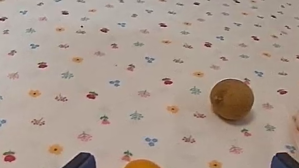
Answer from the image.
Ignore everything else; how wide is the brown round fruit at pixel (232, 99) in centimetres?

Approx. 2.8 cm.

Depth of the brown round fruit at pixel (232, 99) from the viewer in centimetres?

Approx. 24.1 cm.

